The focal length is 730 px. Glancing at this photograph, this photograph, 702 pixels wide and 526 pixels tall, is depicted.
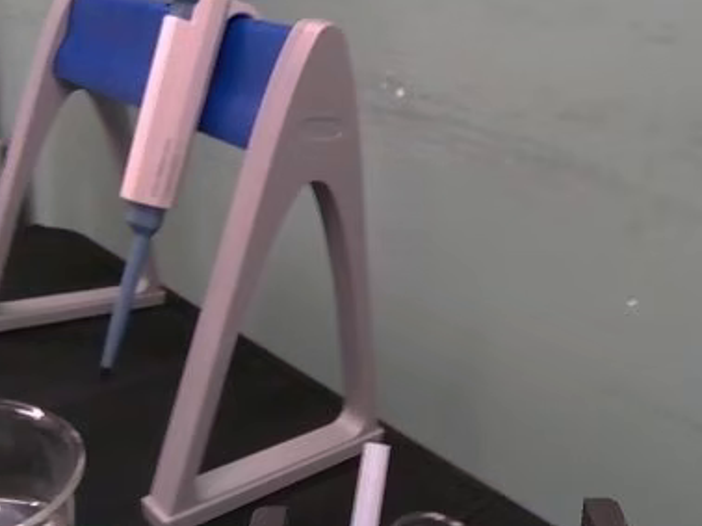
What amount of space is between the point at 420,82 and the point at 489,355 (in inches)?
11.99

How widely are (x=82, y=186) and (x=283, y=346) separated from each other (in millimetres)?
698

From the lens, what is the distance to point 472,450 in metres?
0.819

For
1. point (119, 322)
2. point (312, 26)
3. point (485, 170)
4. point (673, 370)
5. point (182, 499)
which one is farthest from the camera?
point (485, 170)

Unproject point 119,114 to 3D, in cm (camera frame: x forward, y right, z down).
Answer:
(59.3, -18.3, -11.8)

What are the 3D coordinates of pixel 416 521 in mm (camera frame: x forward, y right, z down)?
(363, 33, 129)

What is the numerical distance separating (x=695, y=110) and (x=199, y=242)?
0.773m

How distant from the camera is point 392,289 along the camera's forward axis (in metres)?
0.870

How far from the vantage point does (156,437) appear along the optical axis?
1.593 ft

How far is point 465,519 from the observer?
1.440 feet

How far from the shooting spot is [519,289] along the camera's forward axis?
0.740 m

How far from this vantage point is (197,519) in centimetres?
40.8

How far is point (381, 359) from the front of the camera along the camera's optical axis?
90.2 centimetres

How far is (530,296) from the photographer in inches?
28.79

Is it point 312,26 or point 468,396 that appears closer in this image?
point 312,26

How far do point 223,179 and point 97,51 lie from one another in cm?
56.4

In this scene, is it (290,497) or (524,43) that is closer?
(290,497)

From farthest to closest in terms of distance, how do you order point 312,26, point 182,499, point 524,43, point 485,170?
1. point 485,170
2. point 524,43
3. point 182,499
4. point 312,26

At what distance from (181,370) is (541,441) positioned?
0.386 meters

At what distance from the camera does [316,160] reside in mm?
385

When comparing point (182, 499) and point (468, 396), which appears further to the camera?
point (468, 396)

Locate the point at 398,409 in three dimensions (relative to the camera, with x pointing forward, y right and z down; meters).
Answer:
(0.895, 0.059, 0.180)

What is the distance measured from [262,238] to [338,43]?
0.347 ft
